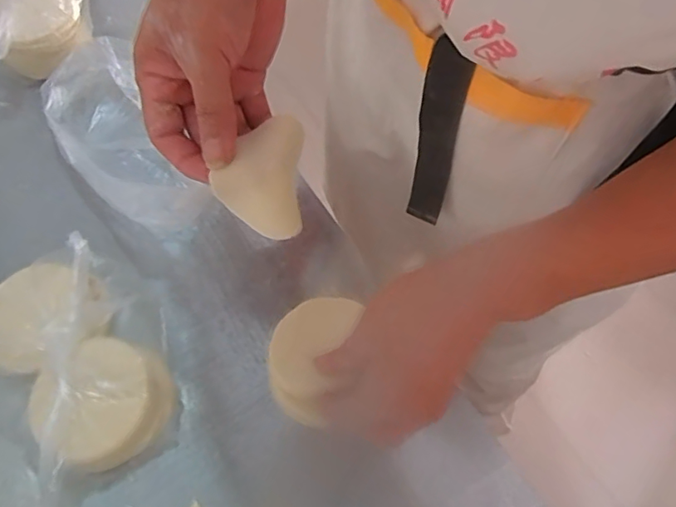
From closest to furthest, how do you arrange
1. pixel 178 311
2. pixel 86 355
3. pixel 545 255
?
pixel 545 255, pixel 86 355, pixel 178 311

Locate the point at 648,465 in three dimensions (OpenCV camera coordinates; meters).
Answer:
(0.742, 0.505, 1.209)

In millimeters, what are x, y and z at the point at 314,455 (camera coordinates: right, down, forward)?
(-19, 158, 396)

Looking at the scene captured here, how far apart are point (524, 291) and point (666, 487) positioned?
1.24 metres

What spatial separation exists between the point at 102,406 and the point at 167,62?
0.24 metres

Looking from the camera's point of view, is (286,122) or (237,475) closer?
(286,122)

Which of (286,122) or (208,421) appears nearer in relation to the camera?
(286,122)

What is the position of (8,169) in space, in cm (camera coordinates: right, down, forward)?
(-33.8, -8.6, 52.0)

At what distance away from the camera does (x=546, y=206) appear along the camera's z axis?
1.322 ft

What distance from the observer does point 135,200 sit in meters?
0.41

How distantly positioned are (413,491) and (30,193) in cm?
45.5

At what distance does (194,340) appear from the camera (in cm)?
43.9

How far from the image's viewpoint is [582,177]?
37.5 centimetres

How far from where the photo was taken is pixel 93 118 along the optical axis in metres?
0.53

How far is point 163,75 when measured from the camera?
0.32 metres

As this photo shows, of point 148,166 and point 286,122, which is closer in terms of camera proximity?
point 286,122

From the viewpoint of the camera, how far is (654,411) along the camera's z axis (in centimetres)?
127.7

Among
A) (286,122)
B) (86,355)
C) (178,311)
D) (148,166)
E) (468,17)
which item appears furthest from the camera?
(148,166)

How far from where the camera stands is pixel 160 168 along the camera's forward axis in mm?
512

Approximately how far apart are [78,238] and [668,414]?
4.663 ft

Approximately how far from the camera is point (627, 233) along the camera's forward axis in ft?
0.92

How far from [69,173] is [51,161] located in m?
0.03

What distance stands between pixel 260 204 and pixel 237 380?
170 mm
